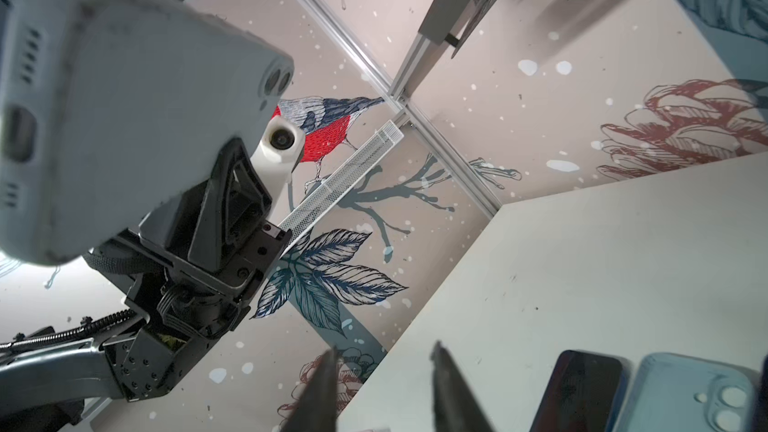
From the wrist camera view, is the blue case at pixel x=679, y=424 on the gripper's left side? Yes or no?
No.
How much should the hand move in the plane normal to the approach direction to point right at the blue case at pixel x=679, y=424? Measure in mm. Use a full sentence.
In the gripper's own frame, pointing the fingers straight at the blue case at pixel x=679, y=424 calls for a shift of 226 millimeters right and 169 millimeters down.
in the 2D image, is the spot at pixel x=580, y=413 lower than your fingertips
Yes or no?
Yes.
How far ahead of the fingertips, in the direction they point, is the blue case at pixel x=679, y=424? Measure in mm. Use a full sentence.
Along the tool axis, the blue case at pixel x=679, y=424 sits beyond the tool tip by 75 millimeters.
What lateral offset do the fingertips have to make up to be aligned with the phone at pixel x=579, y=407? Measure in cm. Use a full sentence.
To line the gripper up with the phone at pixel x=579, y=407, it needs to move 18.5 centimeters right.
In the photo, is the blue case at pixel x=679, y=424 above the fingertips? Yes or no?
No.
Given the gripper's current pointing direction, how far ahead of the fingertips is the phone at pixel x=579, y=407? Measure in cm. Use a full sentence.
The approach-axis offset between the TCP and the phone at pixel x=579, y=407 is 11.5 centimeters.
